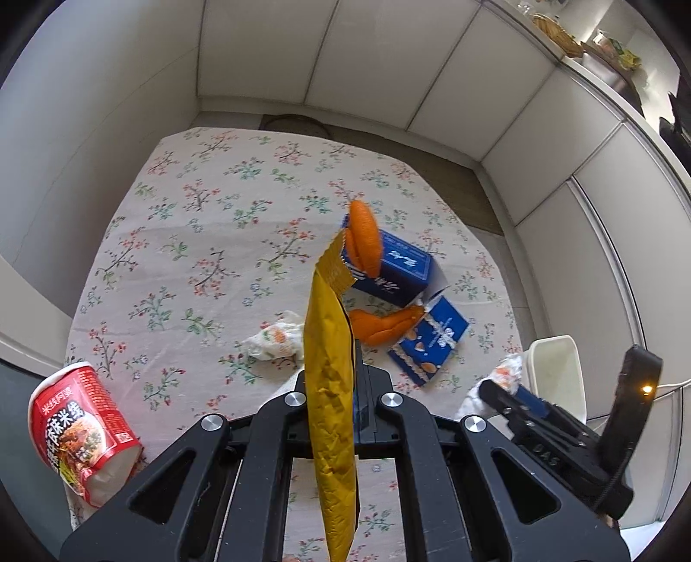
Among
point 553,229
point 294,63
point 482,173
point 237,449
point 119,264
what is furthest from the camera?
point 482,173

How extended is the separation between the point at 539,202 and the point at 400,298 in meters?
0.81

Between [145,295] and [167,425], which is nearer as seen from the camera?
[167,425]

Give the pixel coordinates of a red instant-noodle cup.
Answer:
(78, 428)

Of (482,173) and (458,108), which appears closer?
(458,108)

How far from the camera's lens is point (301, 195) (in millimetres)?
327

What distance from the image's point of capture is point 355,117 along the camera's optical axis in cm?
84.9

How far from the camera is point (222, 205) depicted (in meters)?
0.29

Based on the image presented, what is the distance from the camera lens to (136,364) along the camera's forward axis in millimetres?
190

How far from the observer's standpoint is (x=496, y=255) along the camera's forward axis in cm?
85.7

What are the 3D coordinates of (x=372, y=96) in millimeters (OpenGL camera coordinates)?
(90, 644, -753)

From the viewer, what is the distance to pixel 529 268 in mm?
793

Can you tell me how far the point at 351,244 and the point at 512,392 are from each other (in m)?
0.20

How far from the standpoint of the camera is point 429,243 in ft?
1.23

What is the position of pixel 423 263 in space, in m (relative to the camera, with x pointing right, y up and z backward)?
(0.084, 0.022, -0.278)

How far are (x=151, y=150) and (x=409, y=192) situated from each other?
0.64m

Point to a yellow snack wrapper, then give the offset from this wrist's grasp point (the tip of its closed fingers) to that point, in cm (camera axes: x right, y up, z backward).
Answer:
[331, 389], offset (-0.4, 0.8, 6.6)

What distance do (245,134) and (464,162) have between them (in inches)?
40.44

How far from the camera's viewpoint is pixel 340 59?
621mm
